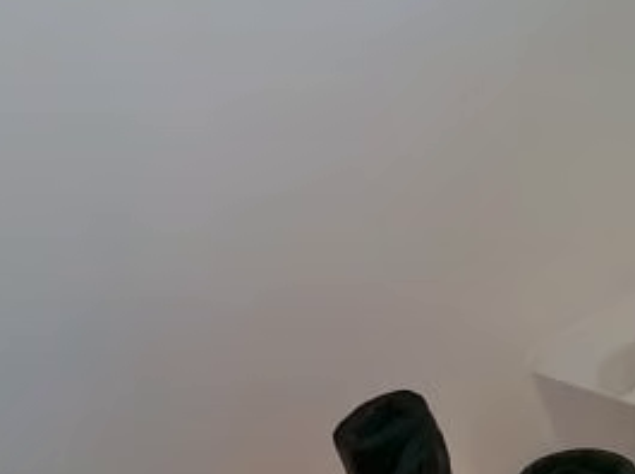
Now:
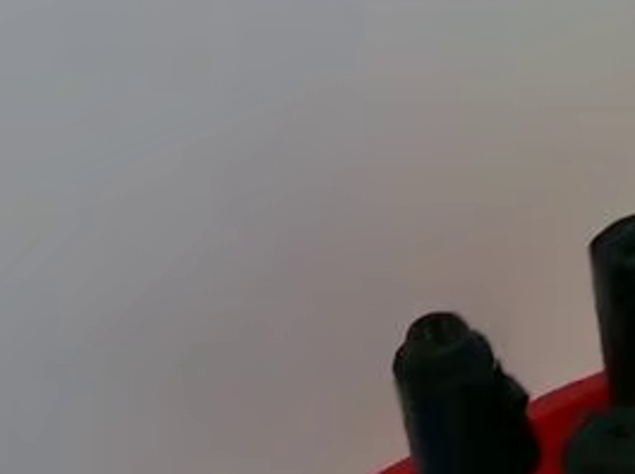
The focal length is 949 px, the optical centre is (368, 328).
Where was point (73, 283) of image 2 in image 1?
out of view
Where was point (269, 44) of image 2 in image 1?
[54, 278]
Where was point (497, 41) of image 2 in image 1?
[271, 247]
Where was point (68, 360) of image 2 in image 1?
out of view
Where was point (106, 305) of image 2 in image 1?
out of view
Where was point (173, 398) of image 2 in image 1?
out of view
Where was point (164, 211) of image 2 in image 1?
out of view
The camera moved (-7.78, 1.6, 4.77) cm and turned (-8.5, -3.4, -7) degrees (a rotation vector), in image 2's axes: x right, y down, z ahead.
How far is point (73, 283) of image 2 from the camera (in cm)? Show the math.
Match in image 1: out of view, so can't triangulate
Depth ≈ 43.5 cm
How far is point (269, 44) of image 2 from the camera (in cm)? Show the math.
Match in image 1: (54, 278)
Lens distortion: small
Corrected for the turn = (54, 278) rotated by (8.5, 3.4, 7) degrees = (126, 102)
Shift in x = 126 - 269 = -143 px
Pixels from centre = 126 - 368 = -242 px
Depth = (focal length * move right - pixels from centre * move ahead) / shift = (949 * (-7.78) - (-242) * 4.77) / (-143) = (-7383.22 - (-1154.34)) / (-143) = -6228.88 / (-143) = 43.6 cm
